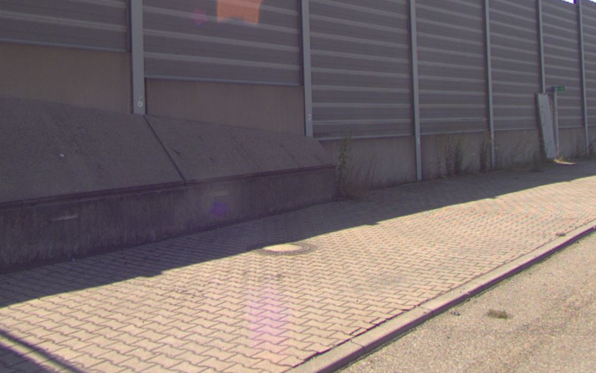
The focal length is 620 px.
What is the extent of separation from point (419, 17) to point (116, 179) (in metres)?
10.0

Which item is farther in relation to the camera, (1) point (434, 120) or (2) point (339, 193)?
(1) point (434, 120)

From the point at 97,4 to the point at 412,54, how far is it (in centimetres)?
852

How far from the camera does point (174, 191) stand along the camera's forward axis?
790 centimetres

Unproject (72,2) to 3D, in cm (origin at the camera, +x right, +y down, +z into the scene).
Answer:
(-297, -233, 770)

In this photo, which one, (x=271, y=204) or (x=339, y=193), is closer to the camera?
(x=271, y=204)

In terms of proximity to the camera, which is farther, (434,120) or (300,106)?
(434,120)

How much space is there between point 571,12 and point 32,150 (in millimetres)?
21323

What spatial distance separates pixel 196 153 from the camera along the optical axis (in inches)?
341

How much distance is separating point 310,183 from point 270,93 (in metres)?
1.65

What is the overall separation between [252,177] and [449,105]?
27.2 feet

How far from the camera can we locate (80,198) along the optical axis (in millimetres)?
6630

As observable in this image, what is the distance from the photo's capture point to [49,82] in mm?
7381

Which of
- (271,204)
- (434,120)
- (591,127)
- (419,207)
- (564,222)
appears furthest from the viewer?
(591,127)

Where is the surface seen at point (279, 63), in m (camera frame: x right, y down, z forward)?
(-0.33, -2.12, 11.11)

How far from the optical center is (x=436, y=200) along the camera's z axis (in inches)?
445

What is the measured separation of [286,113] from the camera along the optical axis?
1114 centimetres

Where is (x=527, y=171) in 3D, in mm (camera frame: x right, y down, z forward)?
(5742, -414, 16881)

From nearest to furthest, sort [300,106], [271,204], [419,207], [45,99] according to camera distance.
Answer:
1. [45,99]
2. [271,204]
3. [419,207]
4. [300,106]

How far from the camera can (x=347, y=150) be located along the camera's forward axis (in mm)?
12592

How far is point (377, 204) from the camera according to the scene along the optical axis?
10.6 m

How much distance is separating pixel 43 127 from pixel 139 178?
1283 mm

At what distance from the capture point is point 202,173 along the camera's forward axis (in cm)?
841
